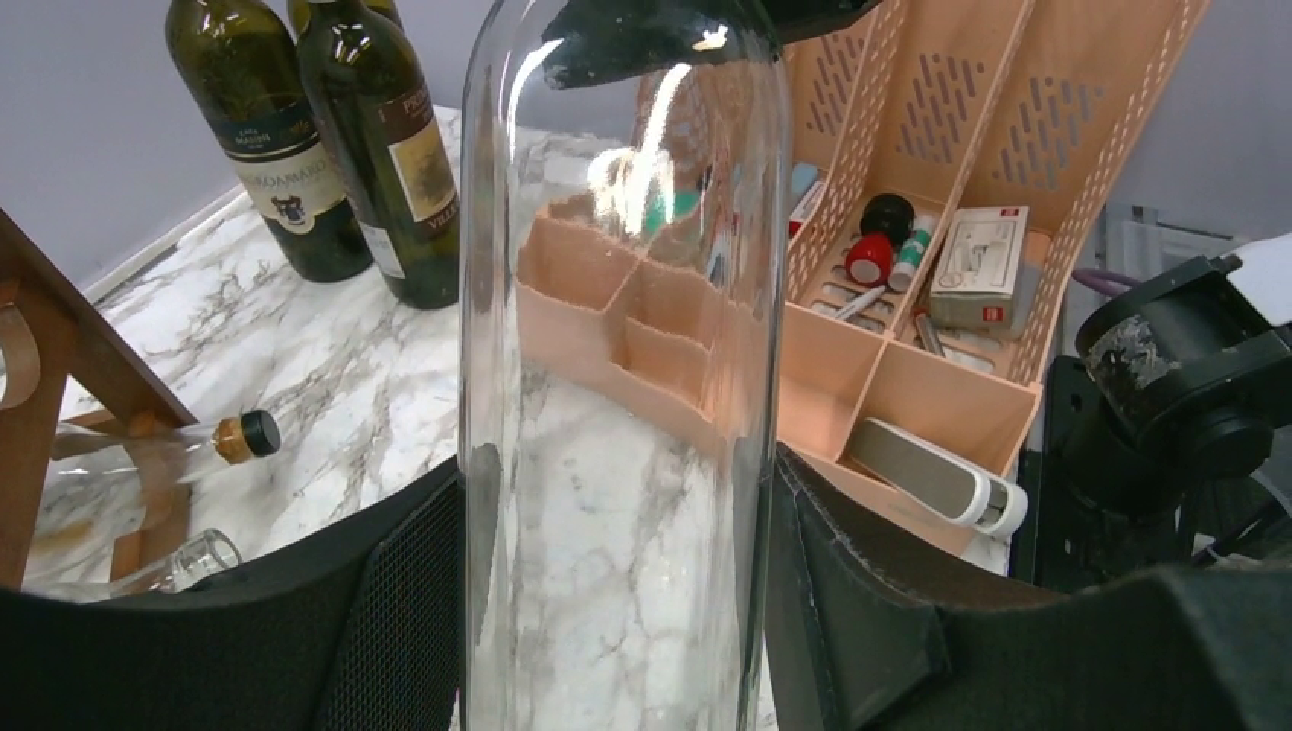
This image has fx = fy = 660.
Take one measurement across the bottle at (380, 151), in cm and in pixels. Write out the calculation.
Real size ≈ 6.7 cm
Endpoints: (342, 166), (438, 131)
Apparent size = sqrt((438 - 342)^2 + (166 - 131)^2) = 102 px
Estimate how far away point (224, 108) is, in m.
0.437
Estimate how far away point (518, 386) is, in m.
0.103
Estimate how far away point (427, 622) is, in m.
0.095
